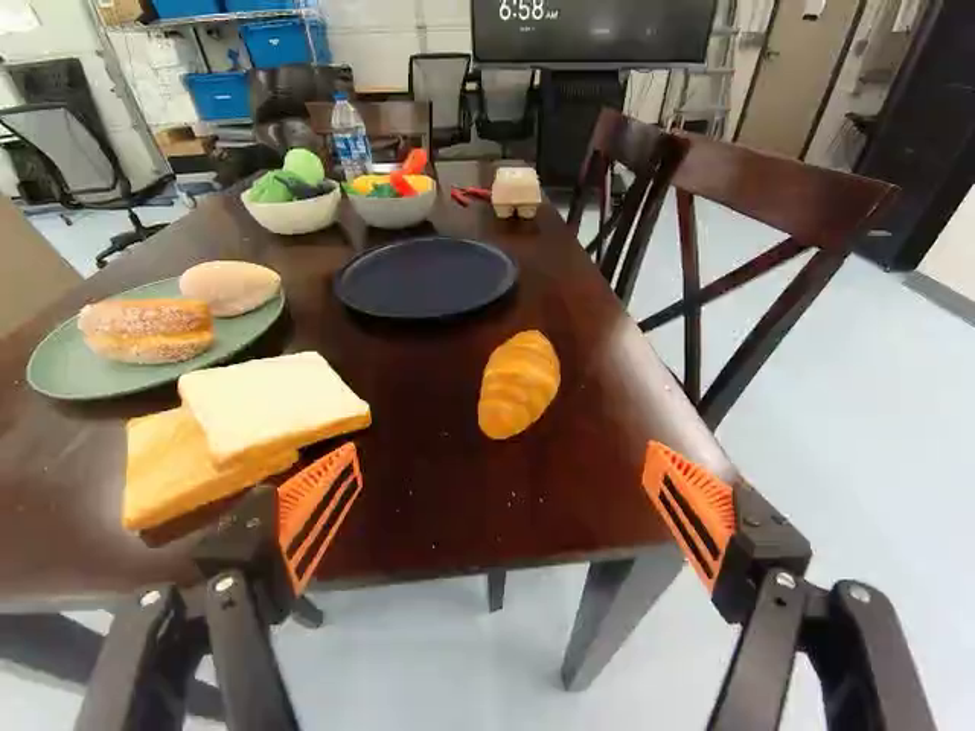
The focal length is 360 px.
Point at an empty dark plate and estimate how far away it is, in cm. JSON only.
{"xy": [425, 277], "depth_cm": 52.8}
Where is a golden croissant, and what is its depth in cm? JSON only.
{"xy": [520, 384], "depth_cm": 30.5}
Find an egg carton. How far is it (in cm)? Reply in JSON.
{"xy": [517, 191], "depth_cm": 69.0}
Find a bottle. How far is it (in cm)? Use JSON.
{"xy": [352, 136], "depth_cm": 62.4}
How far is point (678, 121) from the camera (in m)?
3.690
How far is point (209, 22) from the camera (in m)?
2.134
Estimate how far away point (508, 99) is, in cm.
302.9
